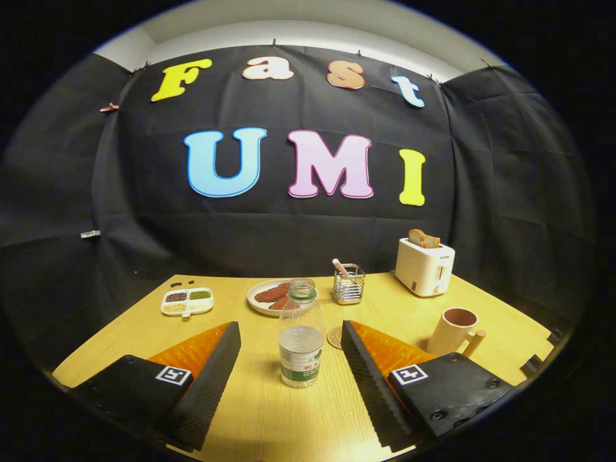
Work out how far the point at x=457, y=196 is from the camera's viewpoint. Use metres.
0.984 m
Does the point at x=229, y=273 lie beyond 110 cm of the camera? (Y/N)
N
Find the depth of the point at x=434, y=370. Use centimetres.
5.9 cm
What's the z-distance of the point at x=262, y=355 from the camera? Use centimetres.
32.3 cm
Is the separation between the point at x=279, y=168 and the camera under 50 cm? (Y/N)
N
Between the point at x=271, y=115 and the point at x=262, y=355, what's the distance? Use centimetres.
90.9 cm
